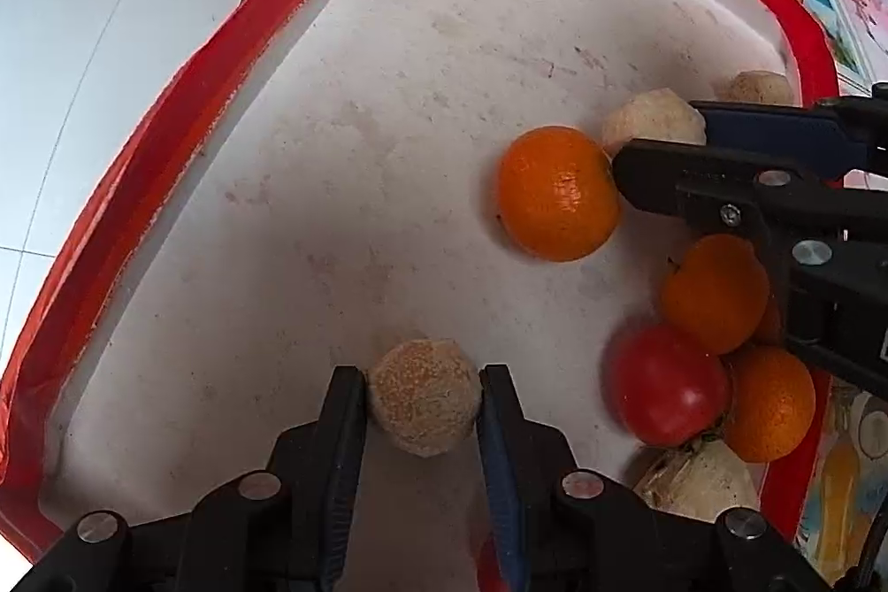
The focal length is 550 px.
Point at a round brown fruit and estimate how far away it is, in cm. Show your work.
Location: (424, 409)
Endpoints: (390, 350), (462, 439)
Apparent span = √((462 − 390)² + (439 − 350)²) = 114 px
Actual span ≈ 2.4 cm
Distance from the camera = focal length × actual span ÷ apparent span = 550 × 2.4 ÷ 114 = 11.6 cm
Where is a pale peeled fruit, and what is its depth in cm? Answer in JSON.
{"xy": [650, 117], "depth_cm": 13.0}
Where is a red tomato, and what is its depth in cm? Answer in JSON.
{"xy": [663, 384], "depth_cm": 12.4}
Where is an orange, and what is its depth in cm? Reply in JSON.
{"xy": [559, 194], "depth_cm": 12.8}
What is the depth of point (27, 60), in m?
0.949
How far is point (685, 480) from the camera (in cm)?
11.9
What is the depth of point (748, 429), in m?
0.129
